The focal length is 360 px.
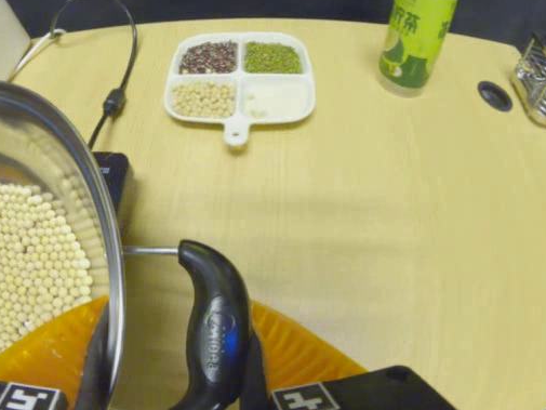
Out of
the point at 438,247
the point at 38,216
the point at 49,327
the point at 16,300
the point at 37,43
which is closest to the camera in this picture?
the point at 49,327

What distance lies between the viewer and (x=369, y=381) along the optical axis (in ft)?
0.27

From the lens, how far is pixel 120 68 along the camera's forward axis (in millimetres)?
370

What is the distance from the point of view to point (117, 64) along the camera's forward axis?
37.5cm

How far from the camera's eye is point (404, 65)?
327 mm

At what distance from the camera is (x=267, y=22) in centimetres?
43.3

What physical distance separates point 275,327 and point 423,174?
258 millimetres

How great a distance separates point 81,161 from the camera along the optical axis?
0.377 feet

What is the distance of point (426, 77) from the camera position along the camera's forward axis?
340mm

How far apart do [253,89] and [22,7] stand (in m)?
0.50

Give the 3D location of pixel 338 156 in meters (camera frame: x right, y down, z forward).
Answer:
(0.065, -0.050, 0.326)

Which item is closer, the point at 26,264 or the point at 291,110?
the point at 26,264

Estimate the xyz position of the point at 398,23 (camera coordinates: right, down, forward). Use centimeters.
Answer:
(14.4, -19.5, 29.3)

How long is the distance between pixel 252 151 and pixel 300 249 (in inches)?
4.49

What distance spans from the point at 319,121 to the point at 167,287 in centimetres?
23.0

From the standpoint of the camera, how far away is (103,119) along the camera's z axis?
0.31m

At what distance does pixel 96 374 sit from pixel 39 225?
131 millimetres

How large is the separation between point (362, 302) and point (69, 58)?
486 mm

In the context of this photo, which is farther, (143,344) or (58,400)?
(143,344)

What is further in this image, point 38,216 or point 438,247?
point 438,247

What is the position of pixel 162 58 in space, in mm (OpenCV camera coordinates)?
(-130, -209, 382)

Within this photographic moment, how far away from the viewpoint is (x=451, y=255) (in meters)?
0.28

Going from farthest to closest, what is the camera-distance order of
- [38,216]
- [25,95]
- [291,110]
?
[291,110]
[38,216]
[25,95]
